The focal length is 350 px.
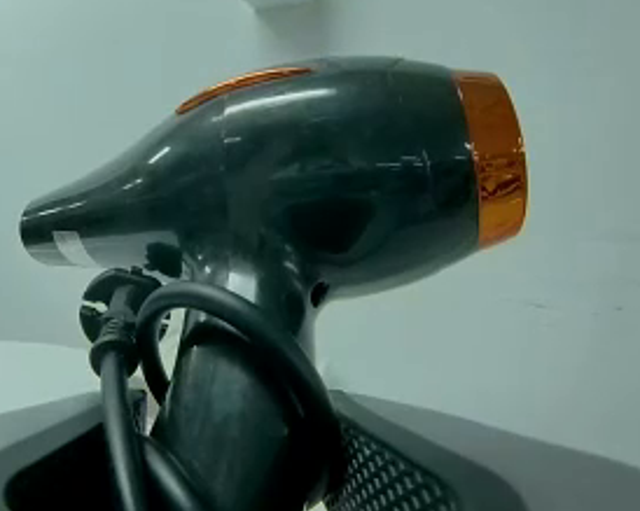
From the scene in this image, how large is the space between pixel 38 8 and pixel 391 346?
87.7cm

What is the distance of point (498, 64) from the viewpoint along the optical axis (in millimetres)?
362

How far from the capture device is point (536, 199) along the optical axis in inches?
15.17

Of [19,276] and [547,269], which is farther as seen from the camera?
[19,276]

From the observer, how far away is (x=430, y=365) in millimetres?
447

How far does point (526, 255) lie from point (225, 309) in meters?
0.408

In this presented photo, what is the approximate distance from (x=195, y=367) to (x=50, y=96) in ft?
2.254

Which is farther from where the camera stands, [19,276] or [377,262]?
[19,276]

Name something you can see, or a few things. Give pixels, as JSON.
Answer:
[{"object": "black cord", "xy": [124, 456]}]

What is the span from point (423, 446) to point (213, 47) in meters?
0.500

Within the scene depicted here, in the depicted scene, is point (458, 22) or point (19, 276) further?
point (19, 276)

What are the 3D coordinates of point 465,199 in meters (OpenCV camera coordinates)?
(0.046, -0.017, 0.109)

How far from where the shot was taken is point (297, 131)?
3.86 inches

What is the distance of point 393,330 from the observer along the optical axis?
449mm

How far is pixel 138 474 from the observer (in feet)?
0.231

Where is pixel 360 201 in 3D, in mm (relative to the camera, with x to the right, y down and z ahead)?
(12, -16, 105)

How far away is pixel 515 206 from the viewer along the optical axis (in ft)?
0.374

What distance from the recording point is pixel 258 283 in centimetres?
10.3
